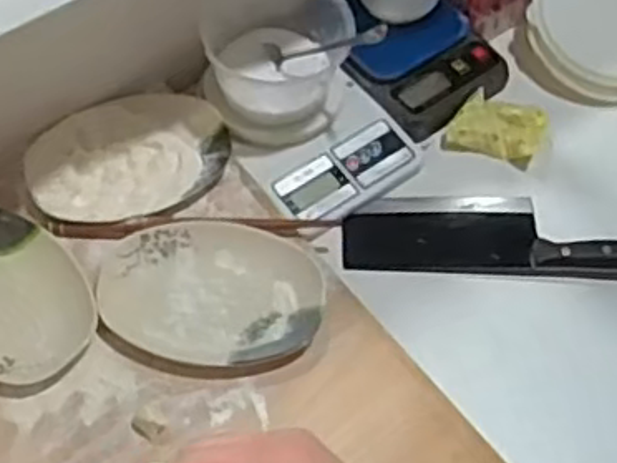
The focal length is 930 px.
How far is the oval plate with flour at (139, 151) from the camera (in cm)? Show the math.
Edge pixels: (23, 179), (229, 139)
Real size ≈ 20.5 cm
Size in the image = √((229 - 23)² + (179 - 139)²) = 210 px
Distance = focal length · real size / size in the image = 930 · 20.5 / 210 = 90.8 cm
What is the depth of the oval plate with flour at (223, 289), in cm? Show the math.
Edge pixels: (94, 299), (326, 299)
Real size ≈ 20.9 cm
Size in the image = 326 - 94 = 232 px
Distance = focal length · real size / size in the image = 930 · 20.9 / 232 = 83.8 cm
